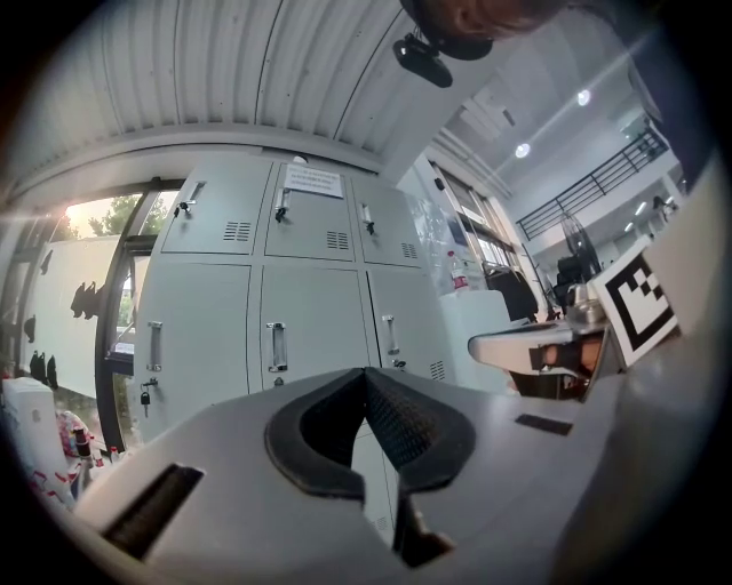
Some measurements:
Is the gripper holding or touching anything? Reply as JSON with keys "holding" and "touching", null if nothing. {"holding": null, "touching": null}
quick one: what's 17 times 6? 17 times 6 is 102.
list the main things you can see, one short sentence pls I can see metal lockers with keys, a sheet of paper on them, windows, a bottle with a red label, a railing, ceiling lights and a black-and-white marker.
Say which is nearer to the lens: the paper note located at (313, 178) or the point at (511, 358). point at (511, 358)
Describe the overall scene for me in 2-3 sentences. A fisheye view looks past a gripper with black textured pads toward a bank of pale metal lockers with handles and keys. There are windows on the left with dark shapes on a light surface outside, and a bright interior with an upper-level railing on the right. A black-and-white square marker is mounted near the right side of the gripper.
